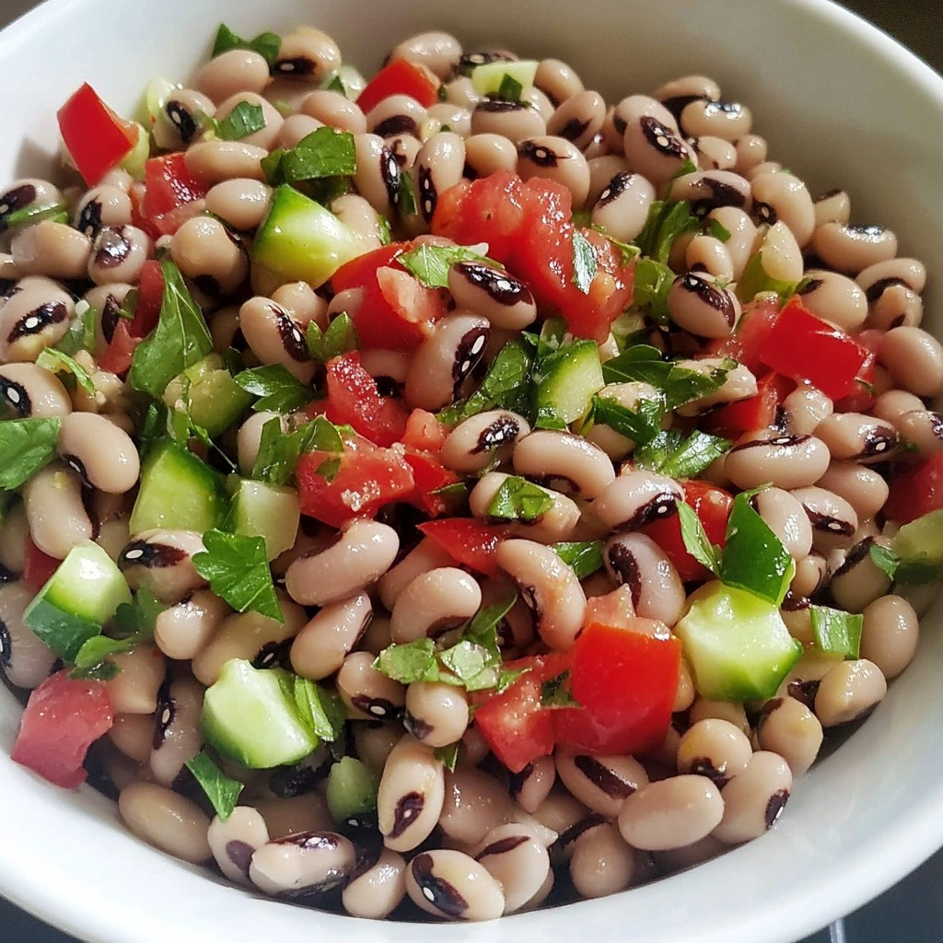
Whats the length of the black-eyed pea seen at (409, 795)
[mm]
close to 11 mm
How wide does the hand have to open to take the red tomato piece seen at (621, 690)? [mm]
It measures about 11 mm.
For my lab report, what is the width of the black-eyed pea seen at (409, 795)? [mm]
Close to 7 mm.
